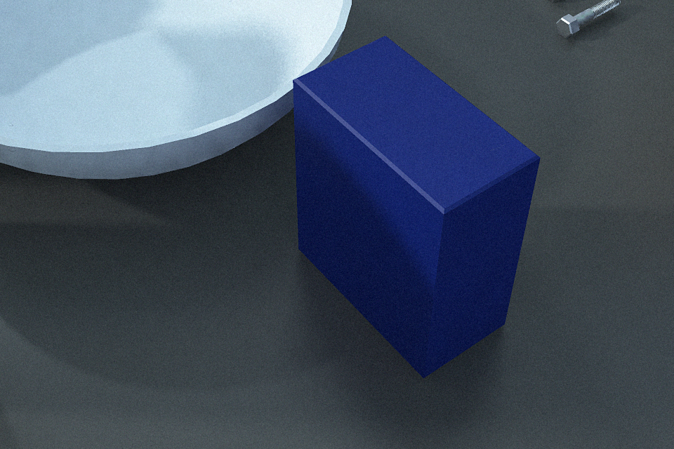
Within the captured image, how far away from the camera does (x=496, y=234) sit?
0.27m

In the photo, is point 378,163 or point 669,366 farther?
point 669,366

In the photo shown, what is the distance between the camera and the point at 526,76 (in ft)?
1.30

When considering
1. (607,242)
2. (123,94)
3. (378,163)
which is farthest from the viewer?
(123,94)

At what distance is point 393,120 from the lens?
0.885ft

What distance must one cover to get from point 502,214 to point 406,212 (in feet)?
0.09

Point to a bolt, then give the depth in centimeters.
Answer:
(582,18), 41.0 centimeters

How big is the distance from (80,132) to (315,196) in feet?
0.35

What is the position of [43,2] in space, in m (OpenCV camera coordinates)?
(-0.116, -0.088, 0.407)

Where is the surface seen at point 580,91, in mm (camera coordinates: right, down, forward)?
(92, -50, 389)

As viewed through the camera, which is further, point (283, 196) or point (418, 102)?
point (283, 196)

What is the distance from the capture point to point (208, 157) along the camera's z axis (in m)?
0.33

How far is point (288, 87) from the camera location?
1.059 feet

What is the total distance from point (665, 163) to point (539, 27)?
0.09m

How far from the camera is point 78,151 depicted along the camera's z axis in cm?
30.3

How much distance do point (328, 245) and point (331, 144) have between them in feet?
0.14

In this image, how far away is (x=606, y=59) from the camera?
40.2 cm

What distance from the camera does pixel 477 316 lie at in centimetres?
29.8
